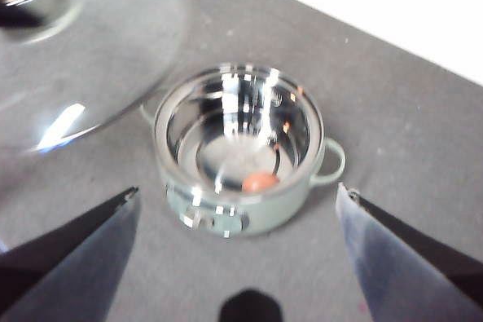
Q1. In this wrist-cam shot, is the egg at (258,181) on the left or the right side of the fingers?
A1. right

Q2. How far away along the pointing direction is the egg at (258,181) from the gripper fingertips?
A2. 34.9 centimetres

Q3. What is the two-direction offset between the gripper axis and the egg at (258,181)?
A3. right by 1.9 centimetres, then down by 19.5 centimetres

